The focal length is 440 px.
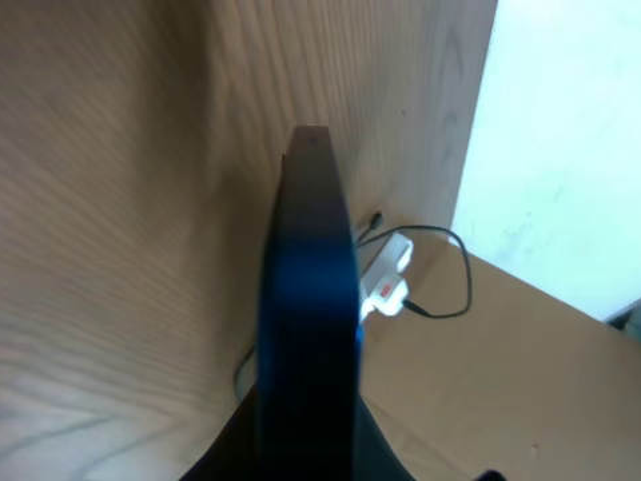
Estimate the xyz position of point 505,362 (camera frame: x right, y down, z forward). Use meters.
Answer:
(0.395, 0.262, 0.933)

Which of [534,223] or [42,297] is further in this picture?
[534,223]

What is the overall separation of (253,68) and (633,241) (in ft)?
2.222

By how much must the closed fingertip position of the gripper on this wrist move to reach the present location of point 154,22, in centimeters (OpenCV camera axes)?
(-6.1, -11.8, 6.9)

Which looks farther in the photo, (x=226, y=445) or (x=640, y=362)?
(x=640, y=362)

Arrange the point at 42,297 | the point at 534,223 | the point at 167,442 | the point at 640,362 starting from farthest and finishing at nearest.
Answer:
the point at 640,362 → the point at 534,223 → the point at 167,442 → the point at 42,297

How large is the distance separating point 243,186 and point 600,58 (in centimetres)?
41.7

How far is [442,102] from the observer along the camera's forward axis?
496 mm

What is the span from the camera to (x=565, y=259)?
2.687 ft

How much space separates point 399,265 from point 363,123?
290 millimetres

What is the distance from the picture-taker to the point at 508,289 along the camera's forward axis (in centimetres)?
100.2

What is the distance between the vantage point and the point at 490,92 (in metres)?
0.587

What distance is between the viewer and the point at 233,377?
421 mm

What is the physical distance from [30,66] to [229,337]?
10.61 inches

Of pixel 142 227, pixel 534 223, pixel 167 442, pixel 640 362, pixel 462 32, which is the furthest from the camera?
pixel 640 362

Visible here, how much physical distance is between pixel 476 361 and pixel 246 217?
0.812 meters

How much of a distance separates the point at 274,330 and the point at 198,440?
44.4cm

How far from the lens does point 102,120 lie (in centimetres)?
16.8

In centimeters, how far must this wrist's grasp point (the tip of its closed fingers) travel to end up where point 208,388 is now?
32.5

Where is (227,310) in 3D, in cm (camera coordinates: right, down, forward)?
(-7.3, 5.5, 33.9)

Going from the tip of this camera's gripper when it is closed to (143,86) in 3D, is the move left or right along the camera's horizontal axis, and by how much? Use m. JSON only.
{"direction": "left", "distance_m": 0.069}

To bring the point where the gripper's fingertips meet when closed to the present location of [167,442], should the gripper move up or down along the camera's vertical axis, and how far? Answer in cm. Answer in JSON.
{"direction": "down", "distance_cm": 14.6}

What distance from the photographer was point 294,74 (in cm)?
25.1

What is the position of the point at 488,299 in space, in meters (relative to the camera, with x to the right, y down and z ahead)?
(0.383, 0.136, 1.000)

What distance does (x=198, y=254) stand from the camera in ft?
0.880

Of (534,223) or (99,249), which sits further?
(534,223)

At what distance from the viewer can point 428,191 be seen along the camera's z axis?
25.95 inches
